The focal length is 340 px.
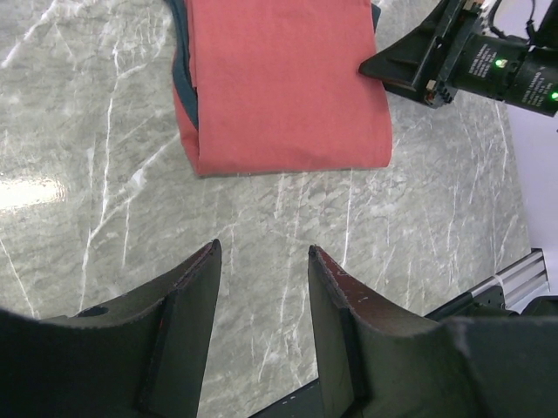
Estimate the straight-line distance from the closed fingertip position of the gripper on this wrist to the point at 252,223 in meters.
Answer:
0.221

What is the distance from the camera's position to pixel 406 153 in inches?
19.91

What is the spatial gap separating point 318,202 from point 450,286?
29.0 cm

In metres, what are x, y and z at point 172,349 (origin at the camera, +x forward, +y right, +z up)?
(0.084, -0.026, -0.034)

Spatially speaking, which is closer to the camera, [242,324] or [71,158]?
[71,158]

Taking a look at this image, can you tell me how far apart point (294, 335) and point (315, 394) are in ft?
0.250

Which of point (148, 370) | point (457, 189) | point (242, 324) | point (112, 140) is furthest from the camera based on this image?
point (457, 189)

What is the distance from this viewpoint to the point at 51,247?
0.275 metres

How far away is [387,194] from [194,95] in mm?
294

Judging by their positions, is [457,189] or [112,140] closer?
[112,140]

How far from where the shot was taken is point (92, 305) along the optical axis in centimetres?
28.7

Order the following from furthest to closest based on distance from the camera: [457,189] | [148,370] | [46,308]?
[457,189] > [46,308] > [148,370]

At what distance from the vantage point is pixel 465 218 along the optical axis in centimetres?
57.4

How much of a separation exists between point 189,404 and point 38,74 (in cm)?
29.7

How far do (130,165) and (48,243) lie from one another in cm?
9.3

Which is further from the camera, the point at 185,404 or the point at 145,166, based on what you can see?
the point at 145,166

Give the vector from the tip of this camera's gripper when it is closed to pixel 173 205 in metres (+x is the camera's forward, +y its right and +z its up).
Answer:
(0.178, -0.094, 0.023)

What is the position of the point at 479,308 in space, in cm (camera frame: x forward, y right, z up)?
(55.0, 32.9, -15.9)

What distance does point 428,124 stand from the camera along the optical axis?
53.7 centimetres

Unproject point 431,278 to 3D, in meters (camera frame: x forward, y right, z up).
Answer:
(0.518, 0.234, -0.102)

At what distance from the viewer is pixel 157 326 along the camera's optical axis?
7.3cm

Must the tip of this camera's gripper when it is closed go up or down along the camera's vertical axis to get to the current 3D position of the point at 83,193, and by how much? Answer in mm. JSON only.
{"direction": "up", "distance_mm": 33}

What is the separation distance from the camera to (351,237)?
44.1cm

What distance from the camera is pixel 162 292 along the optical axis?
89mm

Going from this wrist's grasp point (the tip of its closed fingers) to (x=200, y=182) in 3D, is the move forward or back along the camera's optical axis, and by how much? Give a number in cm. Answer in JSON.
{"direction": "forward", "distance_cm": 19.2}

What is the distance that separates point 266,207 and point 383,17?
1.148 ft

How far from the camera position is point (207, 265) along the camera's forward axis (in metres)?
0.122
